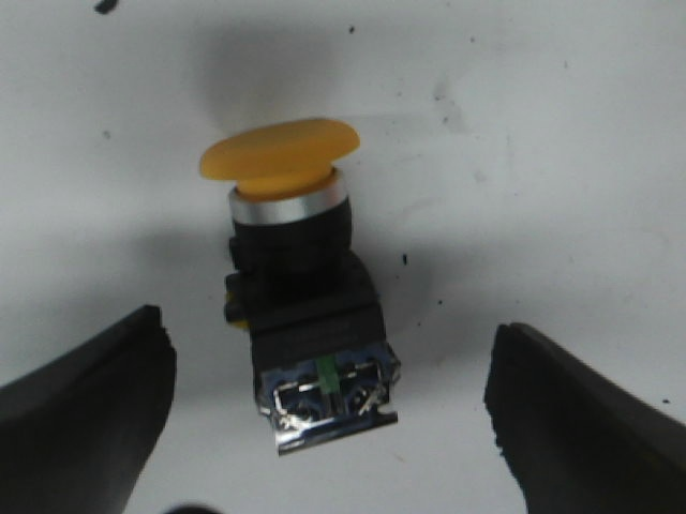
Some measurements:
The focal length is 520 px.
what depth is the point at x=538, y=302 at 0.168m.
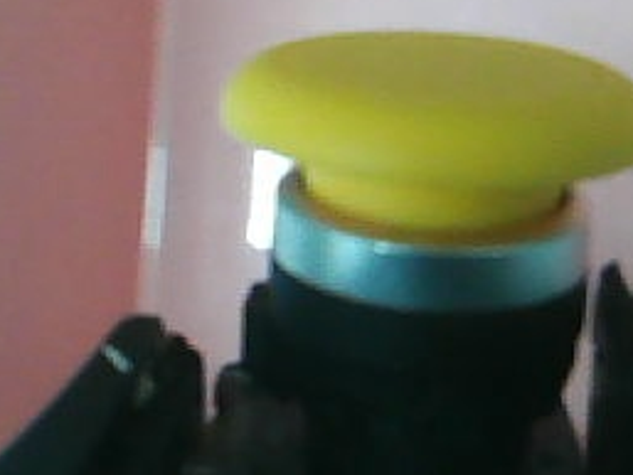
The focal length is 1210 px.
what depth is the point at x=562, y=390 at 0.096m.
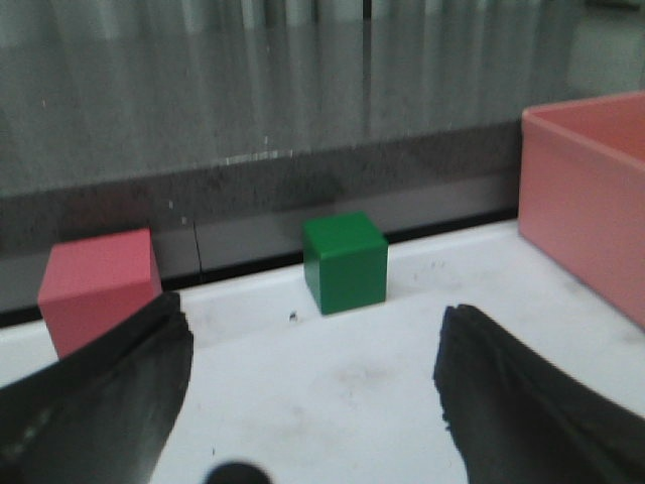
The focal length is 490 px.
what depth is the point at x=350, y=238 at 0.338m.
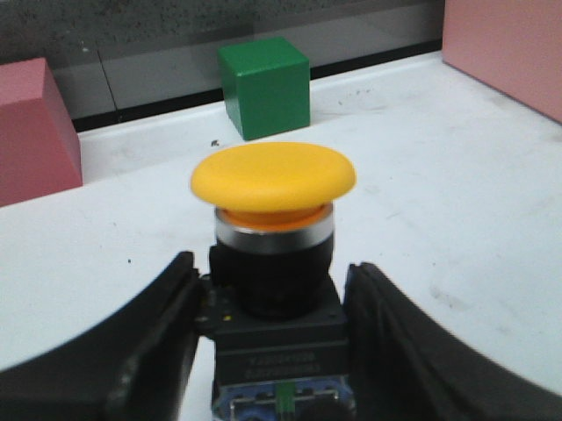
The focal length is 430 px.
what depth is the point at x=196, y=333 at 0.109m.
